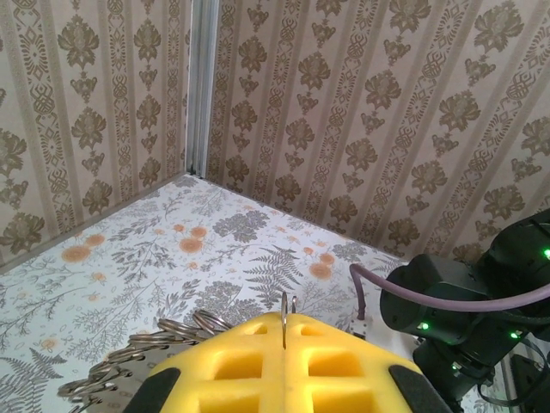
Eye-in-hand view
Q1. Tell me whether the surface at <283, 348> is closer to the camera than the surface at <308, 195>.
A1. Yes

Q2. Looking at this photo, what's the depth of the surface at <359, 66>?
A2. Approx. 63.2 cm

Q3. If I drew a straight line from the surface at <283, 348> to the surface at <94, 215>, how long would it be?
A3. Approx. 67.7 cm

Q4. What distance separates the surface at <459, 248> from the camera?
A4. Approx. 69.9 cm

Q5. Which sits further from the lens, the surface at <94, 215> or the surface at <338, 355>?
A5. The surface at <94, 215>

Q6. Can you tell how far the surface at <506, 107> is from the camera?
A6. Approx. 56.5 cm

